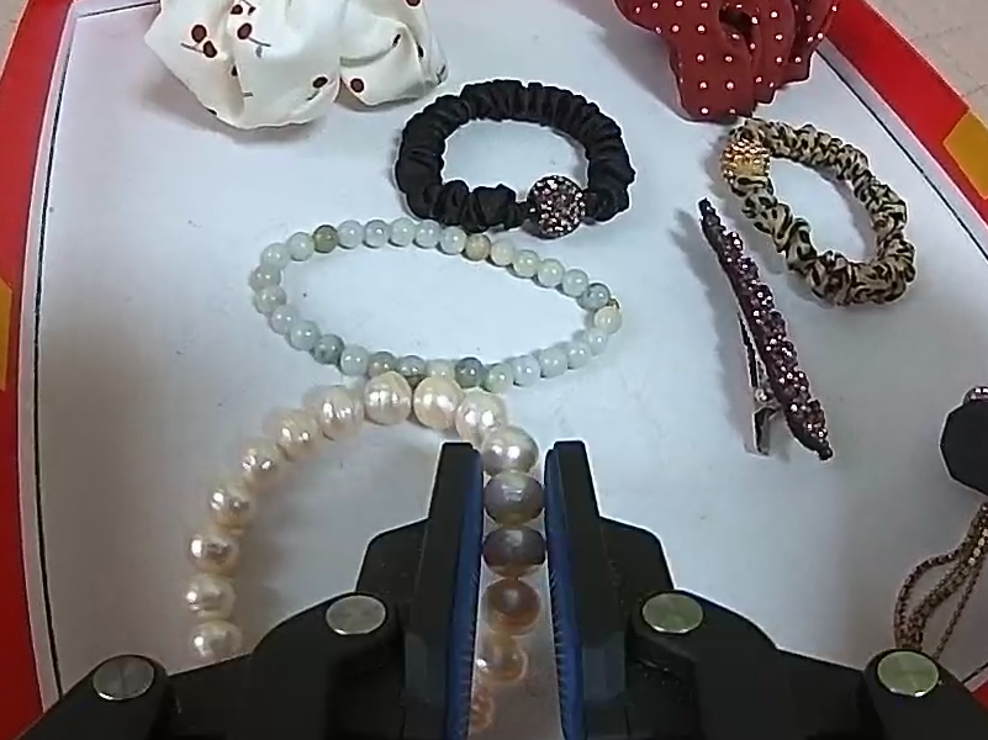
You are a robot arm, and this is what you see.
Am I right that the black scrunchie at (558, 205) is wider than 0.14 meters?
no

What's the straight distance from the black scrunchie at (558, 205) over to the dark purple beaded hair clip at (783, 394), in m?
0.063

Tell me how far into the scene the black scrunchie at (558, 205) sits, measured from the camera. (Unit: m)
0.166

